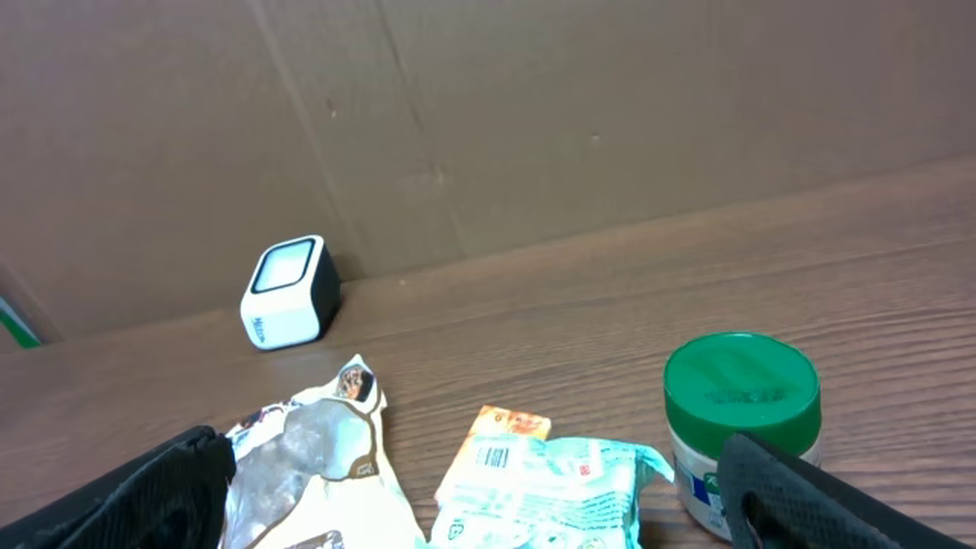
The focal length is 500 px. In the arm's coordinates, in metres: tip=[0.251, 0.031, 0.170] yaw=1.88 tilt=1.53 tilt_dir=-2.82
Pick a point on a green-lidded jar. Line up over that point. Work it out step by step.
Green-lidded jar: pixel (740, 378)
Spot straight below the gripper: below the picture
Offset right in the picture ≈ 0.094 m
Offset up in the picture ≈ 0.114 m
Picture right, in the arm's axes = (cos(yaw), sin(yaw)) = (cos(1.88), sin(1.88)) = (-0.304, 0.953)
Picture up, in the arm's axes = (-sin(yaw), cos(yaw)) = (-0.953, -0.304)
Move = offset right * picture right + offset up * picture up = 0.094 * (-0.304, 0.953) + 0.114 * (-0.953, -0.304) = (-0.137, 0.055) m
Goal = tip + move = (0.251, 0.031) + (-0.137, 0.055) = (0.114, 0.086) m
Distance to move = sqrt((-0.137)^2 + 0.055^2) = 0.148 m
Already lined up (within 0.02 m)? 0.148 >= 0.02, so no
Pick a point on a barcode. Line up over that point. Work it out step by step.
Barcode: pixel (493, 456)
Spot straight below the gripper: below the picture
Offset right in the picture ≈ -0.036 m
Offset up in the picture ≈ 0.133 m
Picture right, in the arm's axes = (cos(yaw), sin(yaw)) = (cos(1.88), sin(1.88)) = (-0.304, 0.953)
Picture up, in the arm's axes = (-sin(yaw), cos(yaw)) = (-0.953, -0.304)
Move = offset right * picture right + offset up * picture up = -0.036 * (-0.304, 0.953) + 0.133 * (-0.953, -0.304) = (-0.116, -0.075) m
Goal = tip + move = (0.251, 0.031) + (-0.116, -0.075) = (0.135, -0.044) m
Distance to move = sqrt((-0.116)^2 + (-0.075)^2) = 0.138 m
Already lined up (within 0.02 m)? 0.138 >= 0.02, so no
